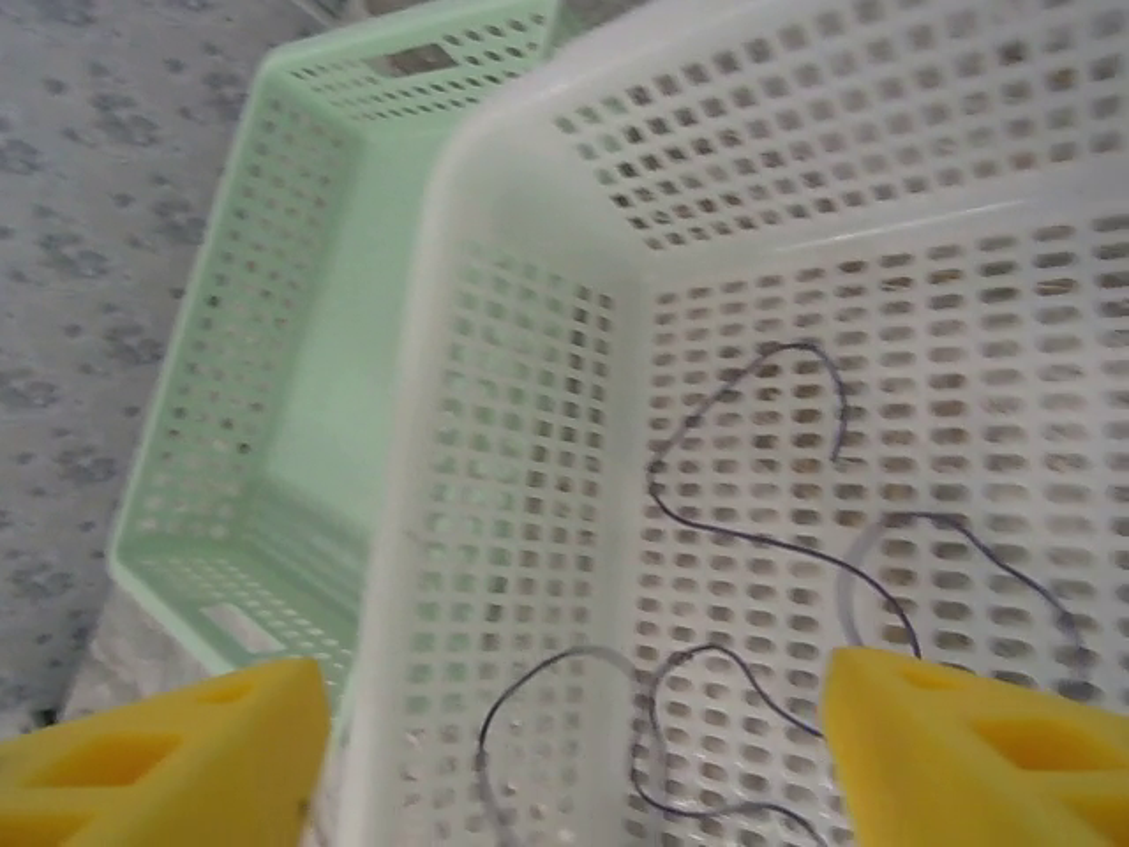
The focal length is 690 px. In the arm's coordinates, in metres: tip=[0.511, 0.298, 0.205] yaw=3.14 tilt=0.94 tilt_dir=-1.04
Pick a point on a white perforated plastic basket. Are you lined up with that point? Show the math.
White perforated plastic basket: at (415, 530)
Spot straight below the gripper: (875, 662)
Offset right in the picture ~ -0.122 m
Offset up in the picture ~ 0.046 m
Picture right, in the arm's axes = (cos(yaw), sin(yaw)) = (cos(3.14), sin(3.14)) = (-1.000, 0.002)
Picture up, in the arm's axes = (-sin(yaw), cos(yaw)) = (-0.002, -1.000)
Move = offset right * picture right + offset up * picture up = -0.122 * (-1.000, 0.002) + 0.046 * (-0.002, -1.000) = (0.122, -0.046) m
New position = tip + move = (0.511, 0.298) + (0.122, -0.046) = (0.633, 0.252) m
Distance to move = sqrt(0.122**2 + (-0.046)**2) = 0.130 m
Lined up (within 0.02 m)? 0.130 >= 0.02, so no
